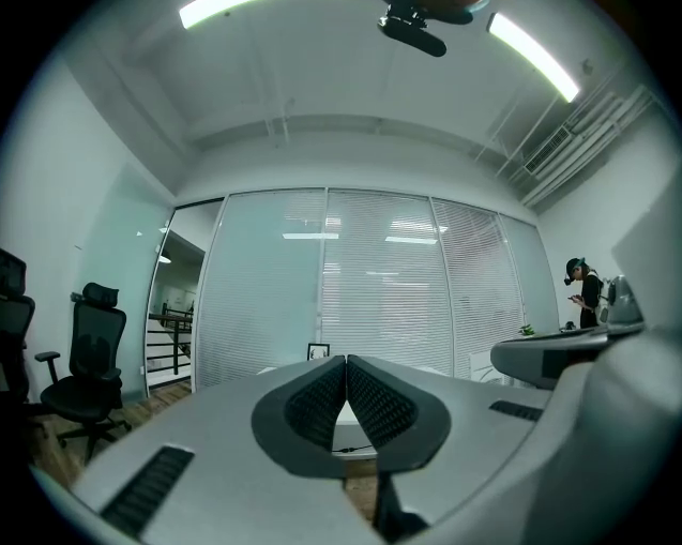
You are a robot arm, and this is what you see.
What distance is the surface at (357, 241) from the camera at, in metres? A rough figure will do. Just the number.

1.38

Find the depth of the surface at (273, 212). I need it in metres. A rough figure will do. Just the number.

1.46

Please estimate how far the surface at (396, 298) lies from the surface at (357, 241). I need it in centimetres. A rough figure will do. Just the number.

58

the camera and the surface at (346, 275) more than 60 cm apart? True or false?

True.

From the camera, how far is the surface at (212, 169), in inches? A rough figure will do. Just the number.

67

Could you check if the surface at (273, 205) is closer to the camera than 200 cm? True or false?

True.

